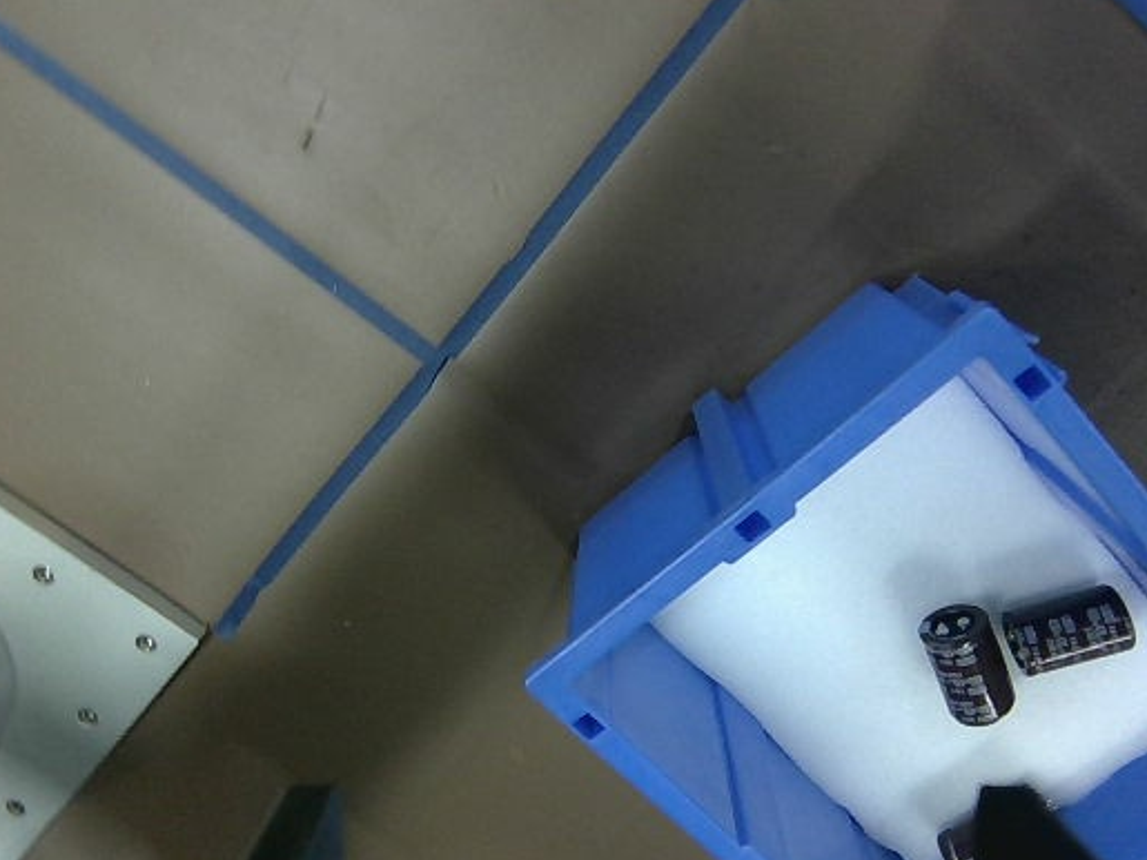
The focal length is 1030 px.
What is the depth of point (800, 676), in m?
0.487
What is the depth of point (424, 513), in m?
0.495
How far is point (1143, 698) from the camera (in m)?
0.479
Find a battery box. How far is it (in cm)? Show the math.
Pixel: (767, 509)
Edge pixels: (693, 835), (1142, 484)
Size in the image = sqrt((1142 - 693)^2 + (835 - 484)^2) = 570 px
True size: about 19.7 cm
Depth = focal length * true size / size in the image = 1030 * 19.7 / 570 = 35.6 cm
